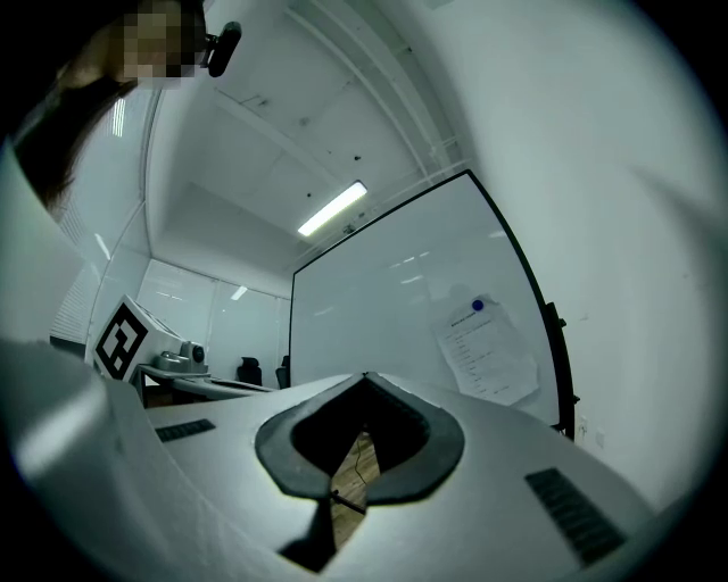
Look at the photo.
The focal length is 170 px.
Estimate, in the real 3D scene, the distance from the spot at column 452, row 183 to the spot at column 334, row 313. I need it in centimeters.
76.5 cm
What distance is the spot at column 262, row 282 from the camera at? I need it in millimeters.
3017 mm
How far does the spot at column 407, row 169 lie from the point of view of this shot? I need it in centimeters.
239.5 cm
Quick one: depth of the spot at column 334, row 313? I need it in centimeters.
80.5 cm
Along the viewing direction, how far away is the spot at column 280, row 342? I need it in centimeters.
295.0 cm
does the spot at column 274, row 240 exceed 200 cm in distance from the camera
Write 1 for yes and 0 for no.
1
